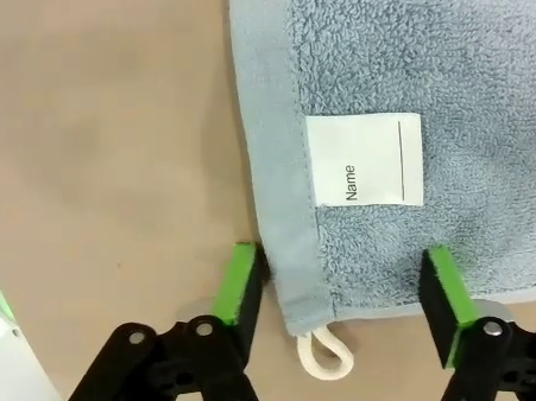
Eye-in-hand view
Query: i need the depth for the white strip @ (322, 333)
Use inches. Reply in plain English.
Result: From the lens, the white strip @ (322, 333) is about 6.4 inches away.
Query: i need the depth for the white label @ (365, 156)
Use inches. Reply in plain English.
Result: From the lens, the white label @ (365, 156) is about 5.2 inches away.
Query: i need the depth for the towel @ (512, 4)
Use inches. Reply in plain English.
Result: From the lens, the towel @ (512, 4) is about 4.4 inches away.
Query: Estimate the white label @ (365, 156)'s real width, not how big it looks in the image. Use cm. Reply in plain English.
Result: The white label @ (365, 156) is roughly 3.5 centimetres across.
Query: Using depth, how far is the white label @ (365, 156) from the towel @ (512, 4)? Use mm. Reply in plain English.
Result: The white label @ (365, 156) and the towel @ (512, 4) sit about 64 millimetres from each other.
